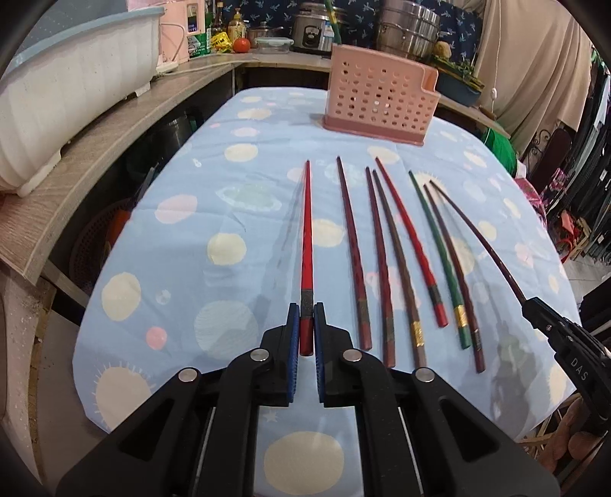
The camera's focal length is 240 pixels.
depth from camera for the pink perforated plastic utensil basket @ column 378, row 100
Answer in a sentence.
Looking through the camera, the pink perforated plastic utensil basket @ column 378, row 100 is about 11.8 in away.
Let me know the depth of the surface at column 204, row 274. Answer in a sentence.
The distance between the lens and the surface at column 204, row 274 is 7.1 in.
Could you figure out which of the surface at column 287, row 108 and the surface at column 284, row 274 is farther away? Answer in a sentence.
Between the surface at column 287, row 108 and the surface at column 284, row 274, the object deeper in the scene is the surface at column 287, row 108.
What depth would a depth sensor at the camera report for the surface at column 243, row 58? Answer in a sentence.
In camera coordinates, the surface at column 243, row 58 has a depth of 19.4 in.
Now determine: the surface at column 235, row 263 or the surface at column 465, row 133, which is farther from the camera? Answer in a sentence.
When the surface at column 235, row 263 and the surface at column 465, row 133 are compared by camera distance, the farther is the surface at column 465, row 133.
